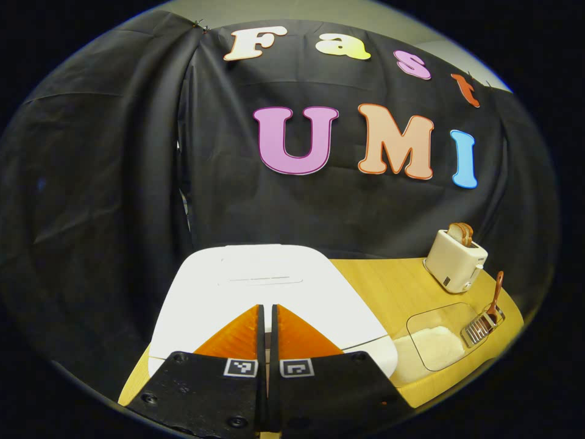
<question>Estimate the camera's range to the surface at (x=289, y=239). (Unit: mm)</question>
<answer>719 mm.</answer>
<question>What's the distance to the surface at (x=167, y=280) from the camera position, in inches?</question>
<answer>22.0 in.</answer>
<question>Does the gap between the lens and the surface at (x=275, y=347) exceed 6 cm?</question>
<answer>Yep.</answer>
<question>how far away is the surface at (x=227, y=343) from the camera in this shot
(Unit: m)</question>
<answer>0.086 m.</answer>
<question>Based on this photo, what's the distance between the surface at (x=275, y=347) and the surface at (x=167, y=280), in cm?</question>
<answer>66.3 cm.</answer>
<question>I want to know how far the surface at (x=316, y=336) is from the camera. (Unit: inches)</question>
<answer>3.9 in.</answer>
